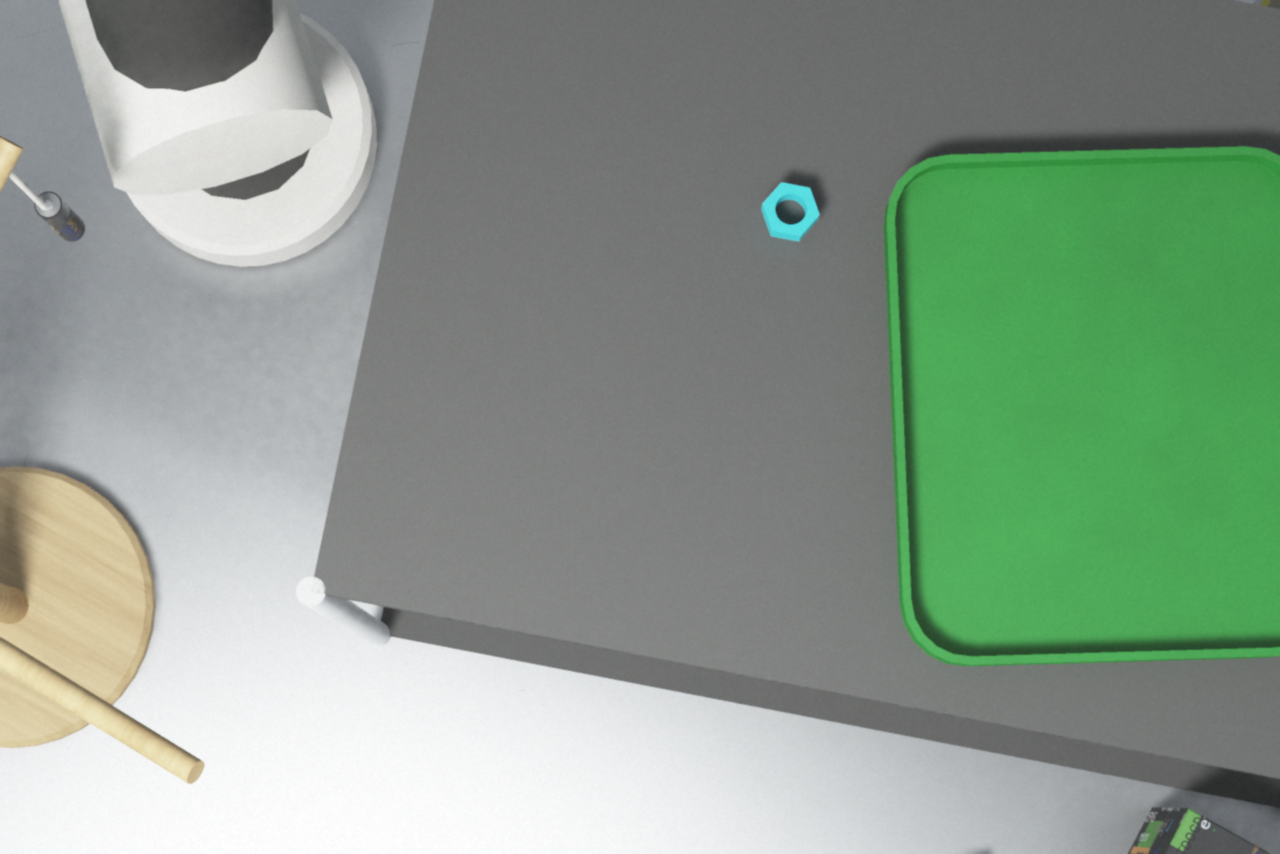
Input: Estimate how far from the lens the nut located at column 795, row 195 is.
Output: Approx. 103 centimeters.
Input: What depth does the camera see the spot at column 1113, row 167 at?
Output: Approx. 103 centimeters.
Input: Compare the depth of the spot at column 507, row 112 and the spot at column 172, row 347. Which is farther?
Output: The spot at column 172, row 347.
